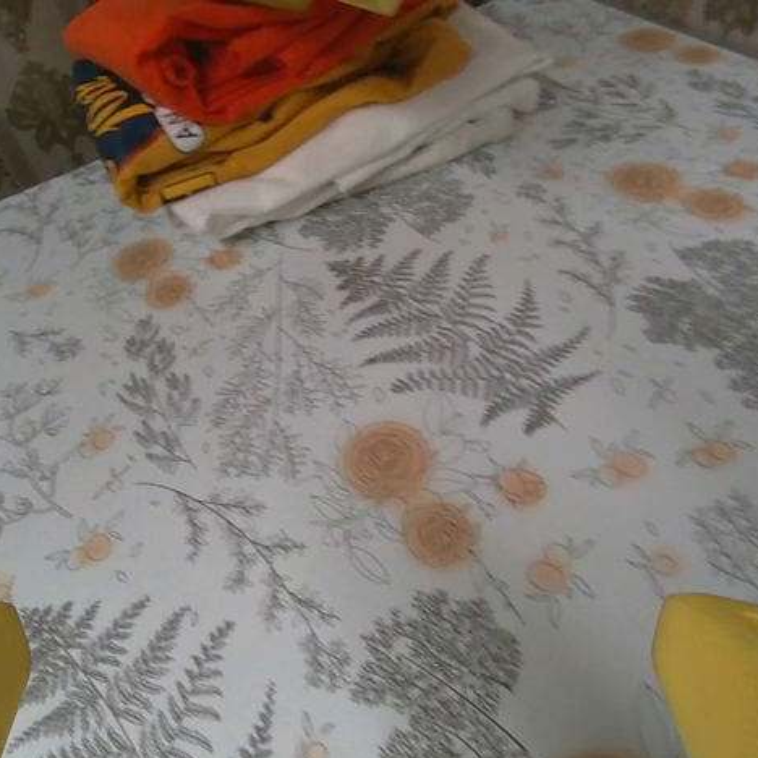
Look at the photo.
[request] Align with the orange cloth at (216, 60): left or right?
[reply] Left
[request] Along the approach direction, how far must the gripper still advance to reach the orange cloth at (216, 60)?
[reply] 0.322 m
[request] To aim the TCP right at the orange cloth at (216, 60), is that up or down in the image?
[reply] Up
